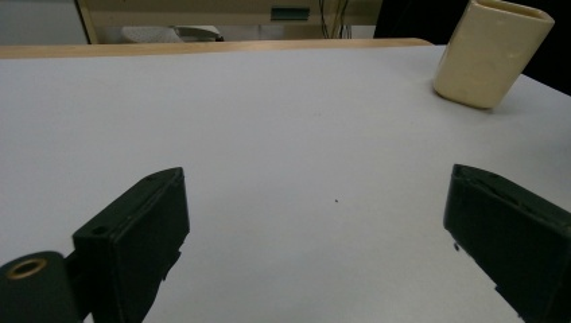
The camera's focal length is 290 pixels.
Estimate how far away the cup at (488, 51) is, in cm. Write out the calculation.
Actual size ≈ 8.6 cm
Edges: (452, 32), (521, 69)
Apparent size = sqrt((521 - 452)^2 + (69 - 32)^2) = 78 px
Depth = focal length * actual size / apparent size = 290 * 8.6 / 78 = 32.0 cm
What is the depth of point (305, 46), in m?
0.514
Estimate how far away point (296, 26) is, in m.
1.826
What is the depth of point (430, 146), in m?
0.293
